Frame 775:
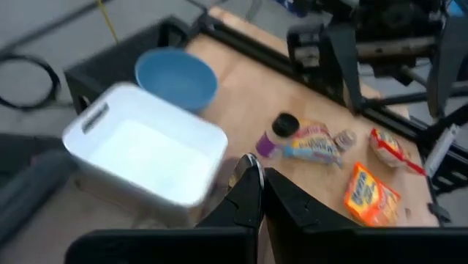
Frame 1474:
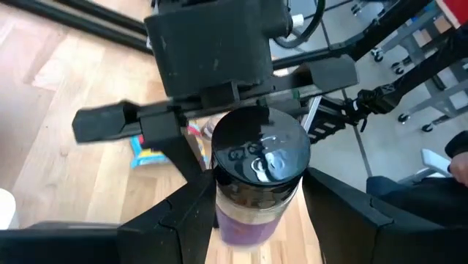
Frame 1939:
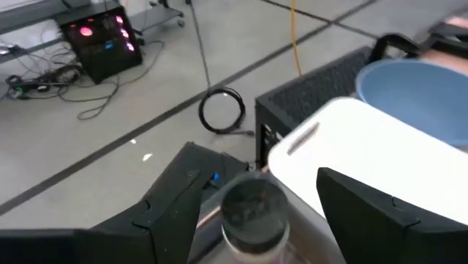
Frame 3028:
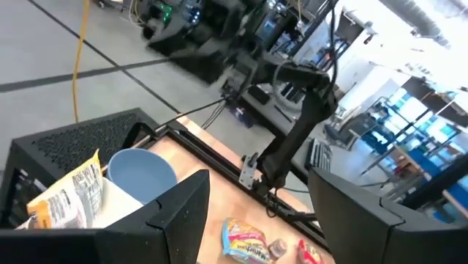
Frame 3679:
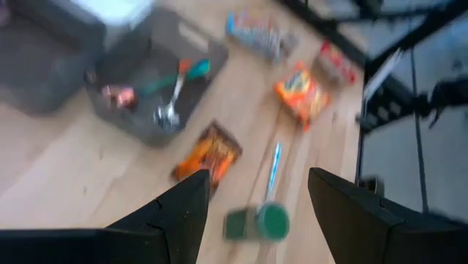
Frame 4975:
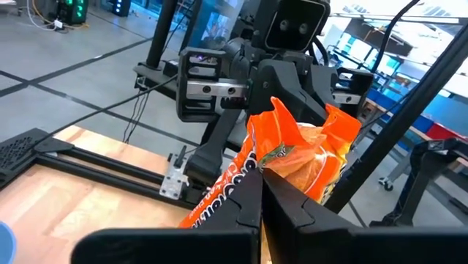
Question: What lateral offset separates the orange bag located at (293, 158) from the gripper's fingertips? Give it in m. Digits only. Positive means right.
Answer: +0.015

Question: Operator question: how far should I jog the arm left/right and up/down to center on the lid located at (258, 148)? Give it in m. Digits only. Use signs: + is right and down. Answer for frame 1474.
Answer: (-0.001, -0.016)

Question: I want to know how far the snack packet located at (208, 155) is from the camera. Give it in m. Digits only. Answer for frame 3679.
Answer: 0.368

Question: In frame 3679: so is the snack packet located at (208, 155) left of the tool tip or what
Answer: yes

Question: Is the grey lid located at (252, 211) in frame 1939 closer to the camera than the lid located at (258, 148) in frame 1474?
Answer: no

